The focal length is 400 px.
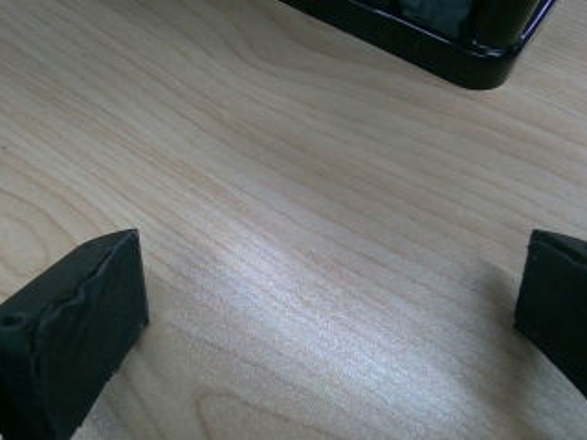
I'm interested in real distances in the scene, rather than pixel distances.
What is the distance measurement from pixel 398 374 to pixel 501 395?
0.02 m

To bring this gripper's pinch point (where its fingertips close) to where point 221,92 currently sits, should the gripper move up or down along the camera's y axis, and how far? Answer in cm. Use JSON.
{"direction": "up", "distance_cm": 4.8}

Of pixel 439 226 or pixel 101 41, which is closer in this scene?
pixel 439 226

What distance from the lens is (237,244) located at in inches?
4.15

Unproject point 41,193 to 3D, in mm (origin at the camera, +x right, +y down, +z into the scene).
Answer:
(-72, -8, 113)

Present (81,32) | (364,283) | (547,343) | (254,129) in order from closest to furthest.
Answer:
(547,343) → (364,283) → (254,129) → (81,32)

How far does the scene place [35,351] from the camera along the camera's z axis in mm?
53

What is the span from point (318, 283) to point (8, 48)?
139mm

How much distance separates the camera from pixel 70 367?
6.0 cm

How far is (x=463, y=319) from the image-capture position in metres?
0.10

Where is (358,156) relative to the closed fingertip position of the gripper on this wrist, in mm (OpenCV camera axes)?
(10, -25, 6)

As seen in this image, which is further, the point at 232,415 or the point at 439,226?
the point at 439,226

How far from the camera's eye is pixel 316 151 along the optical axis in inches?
4.69

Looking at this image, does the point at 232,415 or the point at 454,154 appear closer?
the point at 232,415

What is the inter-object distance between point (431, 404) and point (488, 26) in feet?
0.35

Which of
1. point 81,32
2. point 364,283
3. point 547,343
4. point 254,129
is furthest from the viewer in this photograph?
point 81,32

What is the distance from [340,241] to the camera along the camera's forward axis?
4.16 inches

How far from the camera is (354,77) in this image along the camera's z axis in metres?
0.13

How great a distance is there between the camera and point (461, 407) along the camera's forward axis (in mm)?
87

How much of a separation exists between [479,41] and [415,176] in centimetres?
4.8

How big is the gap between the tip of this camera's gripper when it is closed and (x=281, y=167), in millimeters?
26

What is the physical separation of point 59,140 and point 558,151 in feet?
0.50

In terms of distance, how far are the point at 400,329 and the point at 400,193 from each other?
3.8 cm

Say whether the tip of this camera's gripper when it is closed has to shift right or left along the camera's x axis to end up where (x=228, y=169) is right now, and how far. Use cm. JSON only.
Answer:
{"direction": "left", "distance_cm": 2.9}

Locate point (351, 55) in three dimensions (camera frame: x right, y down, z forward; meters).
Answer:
(0.020, -0.057, 0.138)

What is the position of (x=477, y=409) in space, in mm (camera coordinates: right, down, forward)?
(41, 42, 87)

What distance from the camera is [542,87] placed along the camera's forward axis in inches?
5.12
